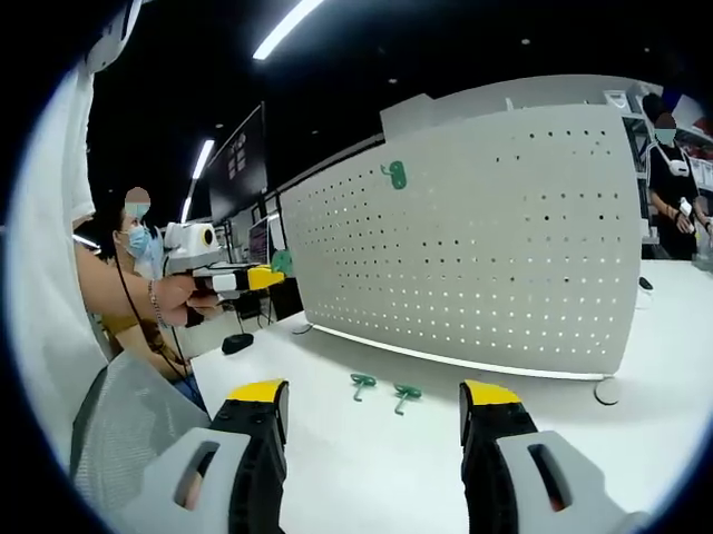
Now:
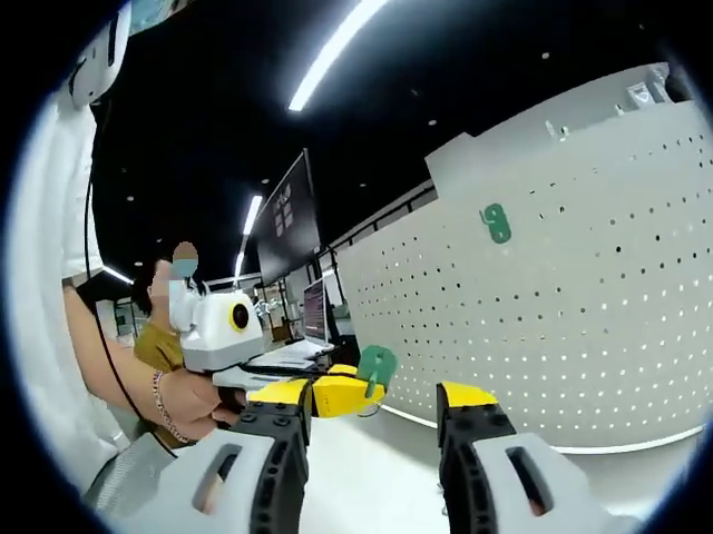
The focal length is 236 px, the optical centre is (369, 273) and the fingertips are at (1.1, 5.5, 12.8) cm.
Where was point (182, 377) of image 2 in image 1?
[170, 279]
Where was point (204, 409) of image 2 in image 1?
[183, 297]
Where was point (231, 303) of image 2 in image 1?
[203, 228]
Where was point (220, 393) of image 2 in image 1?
[196, 283]
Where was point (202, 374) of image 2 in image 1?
[184, 273]
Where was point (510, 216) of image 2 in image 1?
[408, 172]
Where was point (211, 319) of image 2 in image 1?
[192, 238]
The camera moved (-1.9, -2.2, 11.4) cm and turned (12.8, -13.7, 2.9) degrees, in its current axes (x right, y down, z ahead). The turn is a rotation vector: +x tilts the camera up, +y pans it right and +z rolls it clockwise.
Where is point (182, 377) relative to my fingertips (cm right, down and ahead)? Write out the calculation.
Match in image 1: (170, 279)
Lens distortion: large, but it mostly cancels out here
Without the rotation = (170, 279) rotated by (-12.8, 13.7, -2.9) degrees = (249, 336)
Parallax in x = 249 − 182 = 67 px
Pixels from centre = 249 − 369 = -120 px
Depth = (focal length × move right − pixels from centre × move ahead) ÷ parallax = (236 × (-1.9) − (-120) × 11.4) ÷ 67 = (-448.4 − (-1368)) ÷ 67 = 919.6 ÷ 67 = 13.7 cm
Right of the camera ≈ -15.8 cm
Down from the camera ≈ 8.8 cm
Offset = (right, down, depth) − fingertips = (-15.8, 8.8, 13.7) − (1.1, 5.5, 12.8) = (-16.9, 3.3, 0.9) cm
Is that point where the fingertips would close? no
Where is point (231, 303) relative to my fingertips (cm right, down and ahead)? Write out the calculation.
Match in image 1: (203, 228)
Lens distortion: too large to triangulate
Estimated depth ≈ 17.6 cm
Right of the camera ≈ -11.8 cm
Down from the camera ≈ 2.5 cm
Offset = (right, down, depth) − fingertips = (-11.8, 2.5, 17.6) − (1.1, 5.5, 12.8) = (-12.9, -3.0, 4.8) cm
Is that point where the fingertips would close? no
